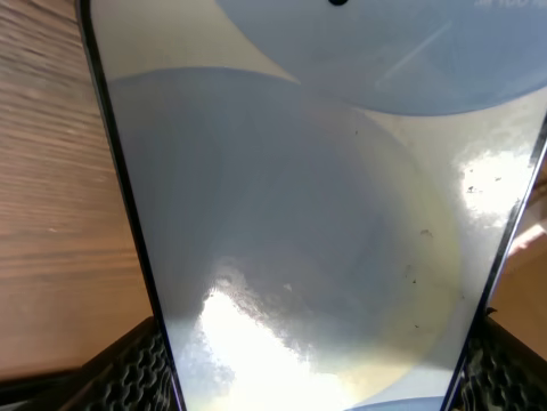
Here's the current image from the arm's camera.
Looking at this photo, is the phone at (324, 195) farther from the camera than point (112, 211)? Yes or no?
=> No
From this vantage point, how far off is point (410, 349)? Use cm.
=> Around 8.7 centimeters.
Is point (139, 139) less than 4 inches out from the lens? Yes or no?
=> Yes
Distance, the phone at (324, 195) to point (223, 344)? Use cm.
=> Around 4.5 centimeters, point to point.
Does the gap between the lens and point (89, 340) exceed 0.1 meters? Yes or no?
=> Yes
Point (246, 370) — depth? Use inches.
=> The camera is 3.6 inches from point (246, 370).
